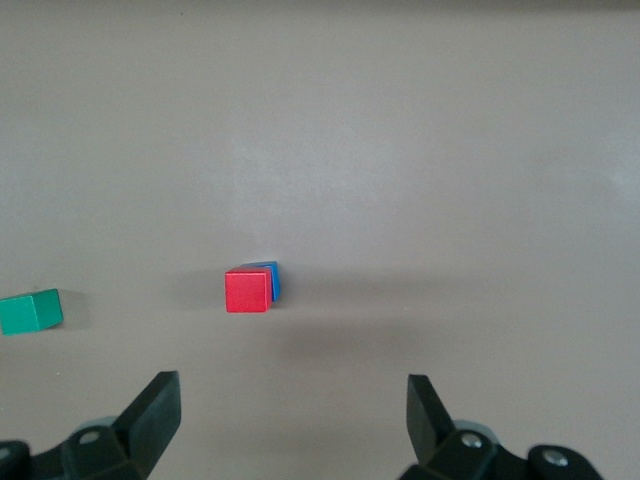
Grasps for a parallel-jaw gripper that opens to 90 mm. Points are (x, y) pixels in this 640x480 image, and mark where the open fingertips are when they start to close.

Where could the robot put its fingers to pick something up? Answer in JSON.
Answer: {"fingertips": [[222, 286], [278, 287]]}

